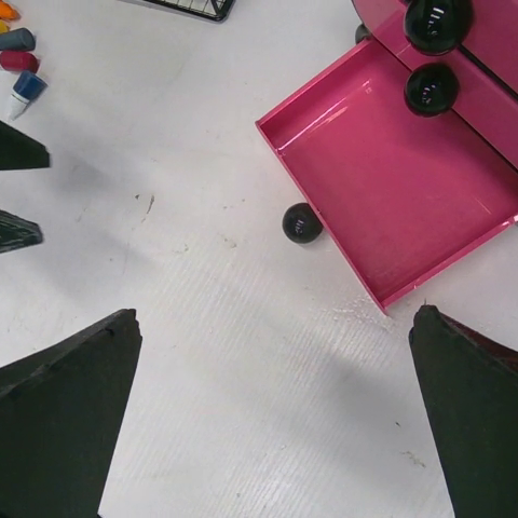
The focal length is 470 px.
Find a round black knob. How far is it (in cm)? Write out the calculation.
Location: (435, 22)
Edge pixels: (405, 27), (468, 27)
Size in the image = 468 - 405 = 63 px
Physical size: about 2.8 cm
Depth = focal length * physical size / size in the image = 470 * 2.8 / 63 = 20.9 cm
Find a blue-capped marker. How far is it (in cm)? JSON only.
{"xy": [28, 89], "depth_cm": 46.4}
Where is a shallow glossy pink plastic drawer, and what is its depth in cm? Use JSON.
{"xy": [413, 191], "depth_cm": 34.7}
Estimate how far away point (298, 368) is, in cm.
35.0
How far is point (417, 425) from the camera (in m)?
0.321
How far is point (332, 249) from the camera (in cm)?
36.2
